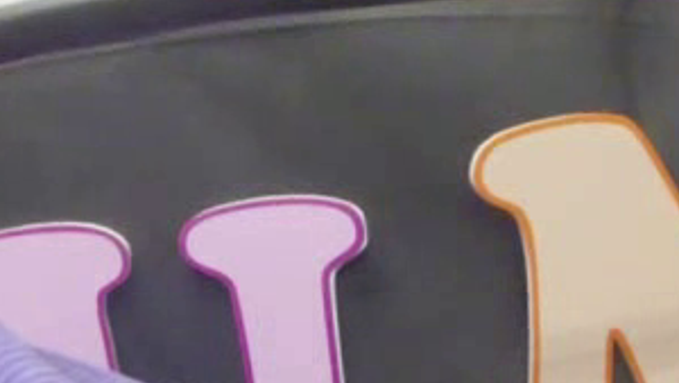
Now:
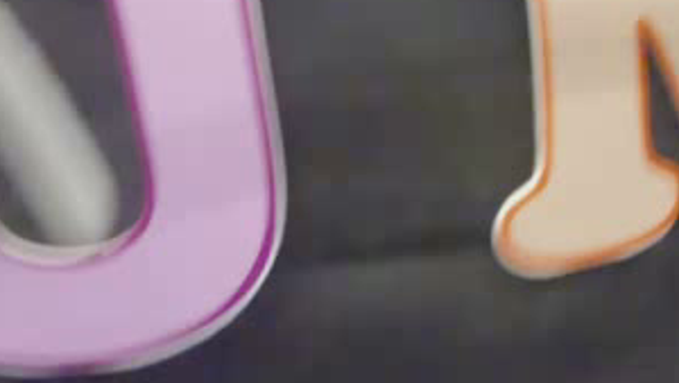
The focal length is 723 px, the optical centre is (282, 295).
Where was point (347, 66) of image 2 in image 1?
[399, 364]
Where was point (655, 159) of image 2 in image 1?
out of view
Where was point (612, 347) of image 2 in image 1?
out of view
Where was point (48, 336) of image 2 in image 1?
out of view
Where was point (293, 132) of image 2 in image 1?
out of view
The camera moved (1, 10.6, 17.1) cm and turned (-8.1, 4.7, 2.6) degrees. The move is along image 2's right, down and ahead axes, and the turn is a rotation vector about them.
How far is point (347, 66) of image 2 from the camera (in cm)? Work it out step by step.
In image 1: (399, 364)
Lens distortion: too large to triangulate
Depth ≈ 33.4 cm
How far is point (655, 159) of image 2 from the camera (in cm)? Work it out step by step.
In image 1: out of view, so can't triangulate
Depth ≈ 34.1 cm
